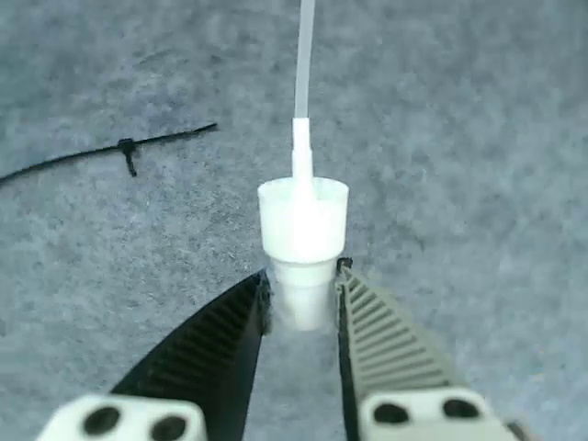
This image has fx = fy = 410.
Measured from the camera, point x=82, y=125 is 14.8 cm away.
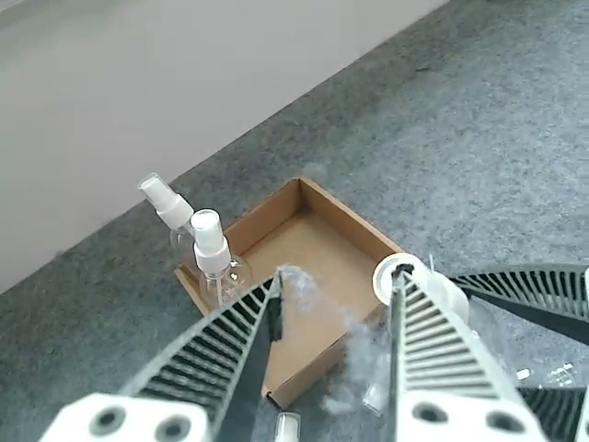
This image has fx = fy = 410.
Measured from the camera, point x=525, y=53 is 51.1 cm away.
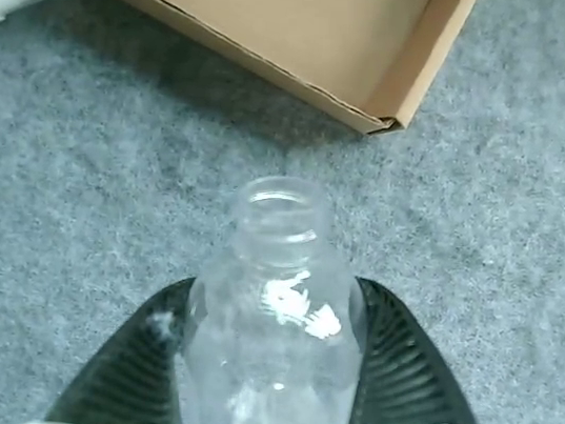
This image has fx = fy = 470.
Measured from the camera, point x=80, y=106 is 19.7 cm away.
